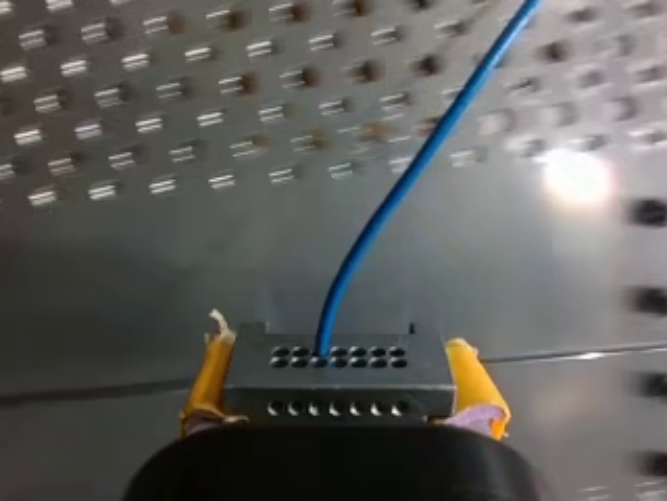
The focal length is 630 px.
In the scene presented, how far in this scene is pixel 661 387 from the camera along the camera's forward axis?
217mm

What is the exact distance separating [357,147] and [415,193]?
0.080 feet

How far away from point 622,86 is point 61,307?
19.8 cm

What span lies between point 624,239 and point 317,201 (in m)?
0.103

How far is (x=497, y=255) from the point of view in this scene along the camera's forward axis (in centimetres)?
21.1

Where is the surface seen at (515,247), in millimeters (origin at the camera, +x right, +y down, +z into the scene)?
(61, -1, 210)

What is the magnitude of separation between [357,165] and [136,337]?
0.312 ft

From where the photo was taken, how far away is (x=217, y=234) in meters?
0.209

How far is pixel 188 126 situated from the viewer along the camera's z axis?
204 mm

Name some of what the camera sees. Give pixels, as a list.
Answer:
- grey connector [340,393]

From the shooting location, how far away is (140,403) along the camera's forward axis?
0.218m

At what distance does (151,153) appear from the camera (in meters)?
0.205

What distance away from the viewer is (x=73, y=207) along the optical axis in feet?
0.682

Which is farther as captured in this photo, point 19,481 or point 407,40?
point 19,481

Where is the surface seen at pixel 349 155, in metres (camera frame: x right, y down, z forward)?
(0.005, -0.031, 0.206)

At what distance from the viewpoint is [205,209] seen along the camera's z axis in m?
0.208
